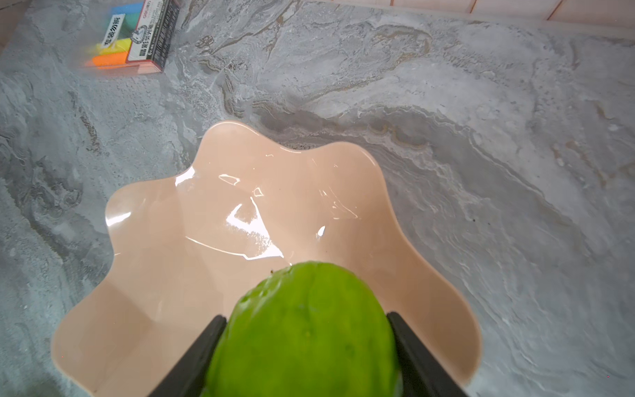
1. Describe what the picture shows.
A gripper with black fingers holds a bright green, rounded object over a glossy peach dish on a grey marbled surface, with a small colourful box near the top left corner.
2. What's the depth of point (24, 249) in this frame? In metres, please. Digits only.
0.254
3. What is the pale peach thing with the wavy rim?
A shallow bowl or dish
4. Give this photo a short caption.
Green object above a wavy-edged bowl
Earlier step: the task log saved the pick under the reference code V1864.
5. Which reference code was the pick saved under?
V1864
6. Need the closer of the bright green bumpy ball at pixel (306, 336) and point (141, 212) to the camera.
bright green bumpy ball at pixel (306, 336)
